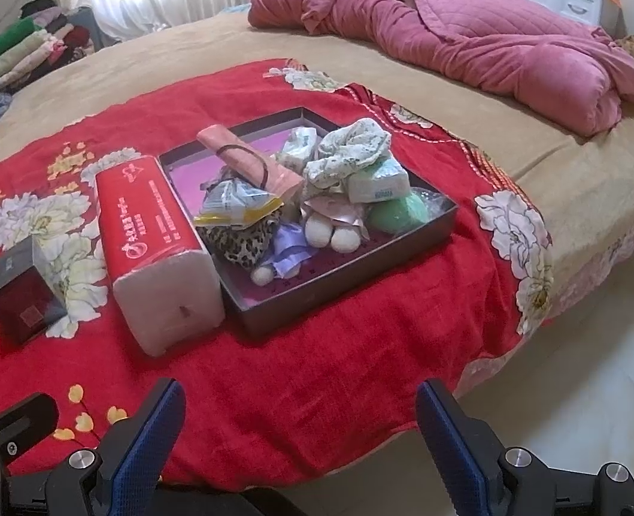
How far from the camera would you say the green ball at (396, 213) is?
About 0.32 metres.
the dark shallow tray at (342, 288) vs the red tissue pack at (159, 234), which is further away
The dark shallow tray.
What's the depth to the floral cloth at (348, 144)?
About 0.32 metres.
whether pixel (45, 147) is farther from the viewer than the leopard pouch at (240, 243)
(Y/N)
Y.
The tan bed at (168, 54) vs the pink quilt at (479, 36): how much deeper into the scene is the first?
About 0.38 metres.
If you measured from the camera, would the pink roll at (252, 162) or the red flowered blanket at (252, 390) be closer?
The red flowered blanket.
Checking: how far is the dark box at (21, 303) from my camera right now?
About 0.28 metres.
